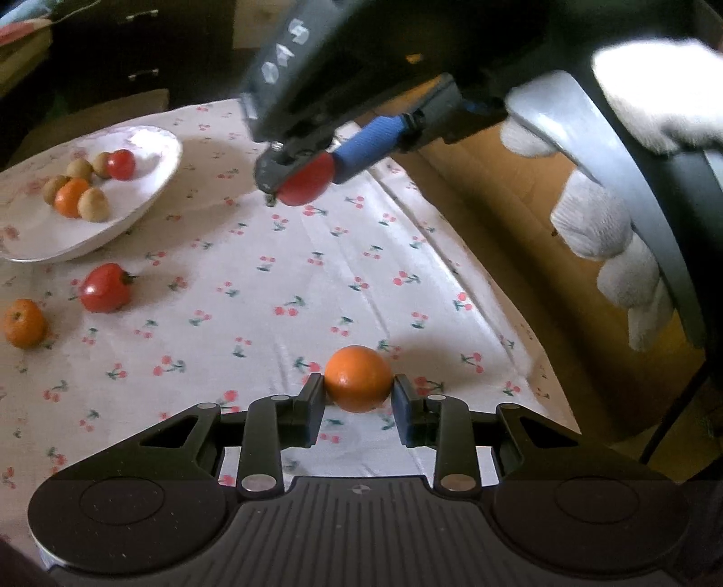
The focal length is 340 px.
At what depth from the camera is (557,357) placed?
0.564m

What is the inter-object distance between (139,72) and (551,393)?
45.29 inches

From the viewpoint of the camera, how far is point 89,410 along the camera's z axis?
0.438 feet

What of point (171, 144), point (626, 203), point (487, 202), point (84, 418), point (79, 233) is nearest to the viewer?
point (626, 203)

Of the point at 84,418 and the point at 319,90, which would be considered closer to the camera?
the point at 319,90

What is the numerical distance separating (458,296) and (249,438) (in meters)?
0.180

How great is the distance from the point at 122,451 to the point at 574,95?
5.52 inches

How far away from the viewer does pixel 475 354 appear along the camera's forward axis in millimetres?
201

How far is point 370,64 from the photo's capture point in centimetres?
6.5

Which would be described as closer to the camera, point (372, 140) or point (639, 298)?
point (639, 298)

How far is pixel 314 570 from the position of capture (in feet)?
0.125

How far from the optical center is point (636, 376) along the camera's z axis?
0.454m

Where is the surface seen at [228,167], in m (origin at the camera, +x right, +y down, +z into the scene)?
(-0.119, -0.123, 0.269)

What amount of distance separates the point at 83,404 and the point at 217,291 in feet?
0.360

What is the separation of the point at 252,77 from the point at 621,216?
0.105 meters

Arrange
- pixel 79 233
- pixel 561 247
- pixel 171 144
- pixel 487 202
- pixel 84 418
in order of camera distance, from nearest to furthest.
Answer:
pixel 84 418 → pixel 79 233 → pixel 171 144 → pixel 561 247 → pixel 487 202

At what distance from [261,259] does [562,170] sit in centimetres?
55.6

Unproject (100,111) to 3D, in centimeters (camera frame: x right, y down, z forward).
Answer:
(-40.3, -30.0, 33.9)

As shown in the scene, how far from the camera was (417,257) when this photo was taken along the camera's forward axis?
24.0cm

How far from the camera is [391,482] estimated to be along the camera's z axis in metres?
0.059

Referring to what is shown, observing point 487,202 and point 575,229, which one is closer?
point 575,229

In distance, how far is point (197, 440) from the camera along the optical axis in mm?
73

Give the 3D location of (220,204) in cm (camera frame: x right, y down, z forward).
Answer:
(-10.9, -7.8, 23.9)
